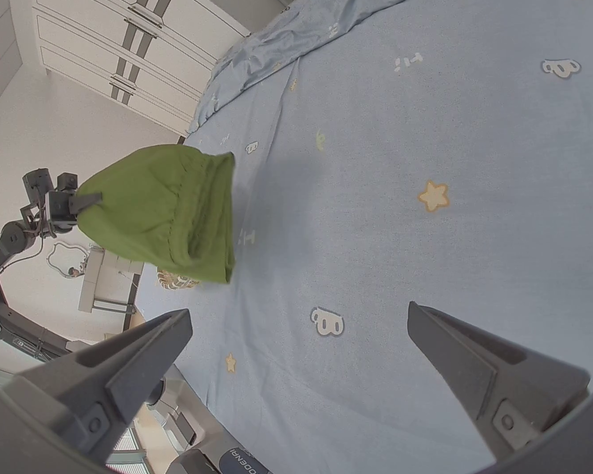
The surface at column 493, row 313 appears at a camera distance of 16.9 cm.
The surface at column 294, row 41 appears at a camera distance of 50.3 cm.
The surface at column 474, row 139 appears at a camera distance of 20.5 cm.
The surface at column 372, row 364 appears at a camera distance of 23.7 cm.
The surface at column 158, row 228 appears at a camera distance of 29.8 cm.
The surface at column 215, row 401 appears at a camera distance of 40.1 cm.
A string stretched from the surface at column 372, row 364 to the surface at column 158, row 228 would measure 32.3 cm.
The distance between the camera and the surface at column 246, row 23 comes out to 87.9 cm.
